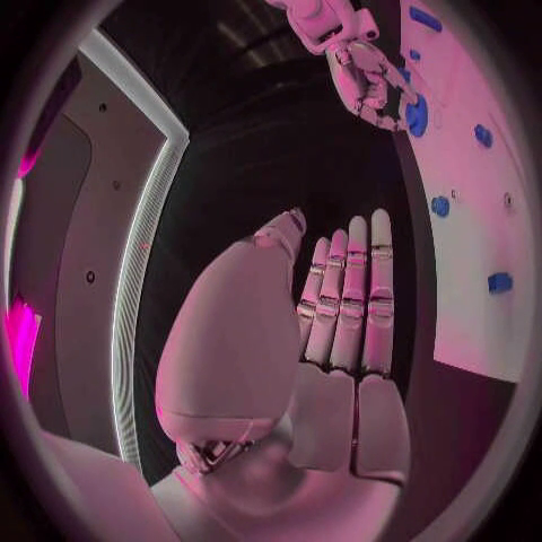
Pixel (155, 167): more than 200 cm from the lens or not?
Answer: no
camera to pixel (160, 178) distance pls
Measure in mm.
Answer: I'd say 1204 mm.
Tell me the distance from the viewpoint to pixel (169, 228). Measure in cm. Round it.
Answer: Its depth is about 109 cm.
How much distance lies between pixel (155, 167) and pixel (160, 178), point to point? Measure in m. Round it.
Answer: Approximately 0.12 m.
